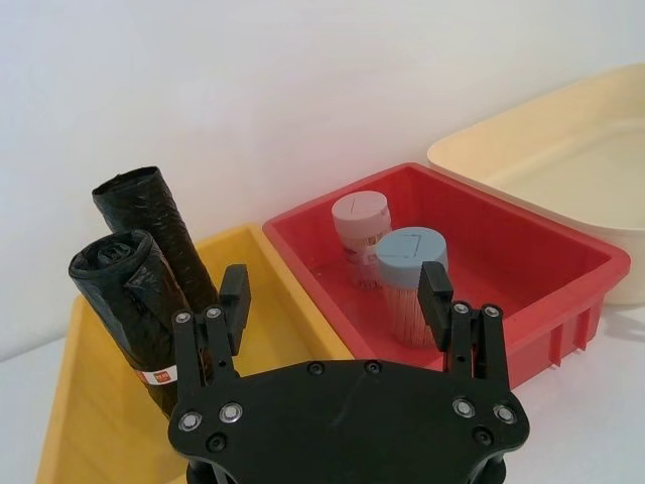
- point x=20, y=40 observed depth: 30 centimetres.
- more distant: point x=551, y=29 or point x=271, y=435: Point x=551, y=29.
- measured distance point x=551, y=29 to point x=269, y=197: 42 centimetres.
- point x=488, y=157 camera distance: 49 centimetres.
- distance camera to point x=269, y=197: 44 centimetres.
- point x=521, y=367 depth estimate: 26 centimetres.
